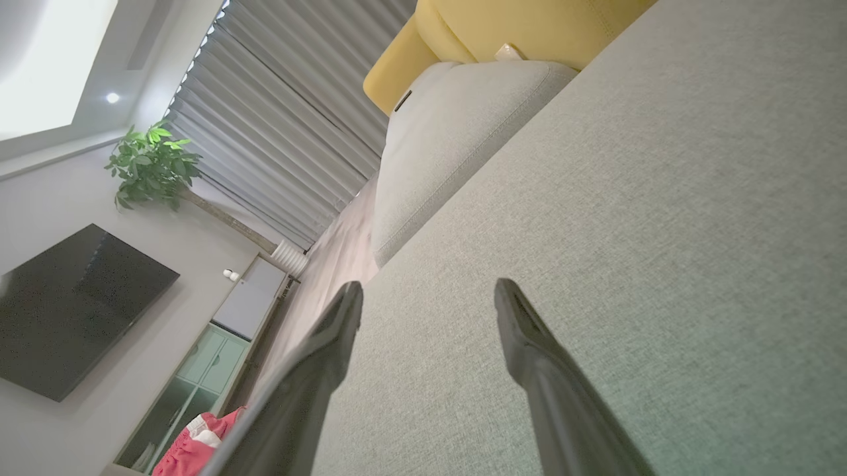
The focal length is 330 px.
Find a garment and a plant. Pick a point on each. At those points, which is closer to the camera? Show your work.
Garment: at (195, 449), depth ≈ 38.8 cm
Plant: at (149, 166), depth ≈ 284.6 cm
Compare the depths: 38.8 < 284.6
Closer: garment
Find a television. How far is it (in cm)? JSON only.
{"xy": [73, 311], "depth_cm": 197.8}
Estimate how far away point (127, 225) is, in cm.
272.3
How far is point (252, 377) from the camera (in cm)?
245.1
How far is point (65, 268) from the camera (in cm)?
210.1
